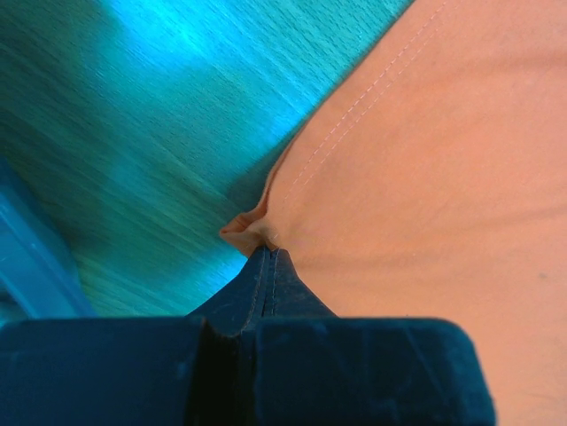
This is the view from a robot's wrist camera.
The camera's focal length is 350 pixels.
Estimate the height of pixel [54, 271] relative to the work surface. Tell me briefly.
Relative to the work surface, the height of pixel [54, 271] is 0.8 in.
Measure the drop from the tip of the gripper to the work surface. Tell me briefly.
To bring its tips level with the work surface, the hand must descend 0.6 in.
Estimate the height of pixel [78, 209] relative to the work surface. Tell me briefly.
Relative to the work surface, the height of pixel [78, 209] is 0.0 in.
